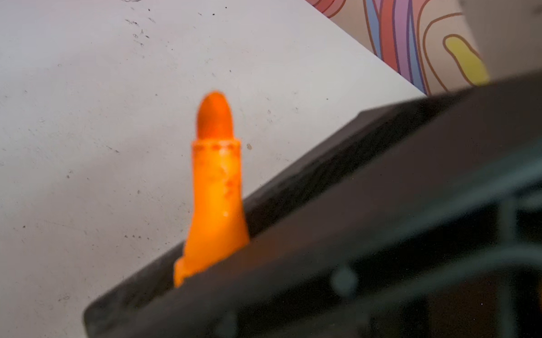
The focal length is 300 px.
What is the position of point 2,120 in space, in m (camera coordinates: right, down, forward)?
(-0.254, -0.044, 0.261)

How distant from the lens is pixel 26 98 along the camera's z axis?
0.282m

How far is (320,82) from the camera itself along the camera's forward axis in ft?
1.509

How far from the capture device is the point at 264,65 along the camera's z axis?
1.440 feet

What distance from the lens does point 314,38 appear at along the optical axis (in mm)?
518

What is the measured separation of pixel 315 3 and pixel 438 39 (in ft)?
0.749

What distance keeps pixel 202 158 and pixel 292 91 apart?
37.2 centimetres

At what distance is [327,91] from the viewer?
0.452 m

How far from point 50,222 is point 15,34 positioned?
9.08 inches

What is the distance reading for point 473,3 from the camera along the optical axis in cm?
7.2

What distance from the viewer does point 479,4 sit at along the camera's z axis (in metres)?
0.071

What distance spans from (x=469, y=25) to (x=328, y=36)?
19.35 inches

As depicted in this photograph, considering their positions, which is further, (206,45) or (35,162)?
(206,45)

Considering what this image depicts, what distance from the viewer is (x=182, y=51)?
39.8 cm

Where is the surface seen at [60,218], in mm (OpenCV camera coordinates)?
(-178, 39, 232)

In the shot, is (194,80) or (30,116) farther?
(194,80)

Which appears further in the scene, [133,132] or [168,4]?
[168,4]

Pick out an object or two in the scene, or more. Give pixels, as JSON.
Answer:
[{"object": "orange pen", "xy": [216, 210]}]
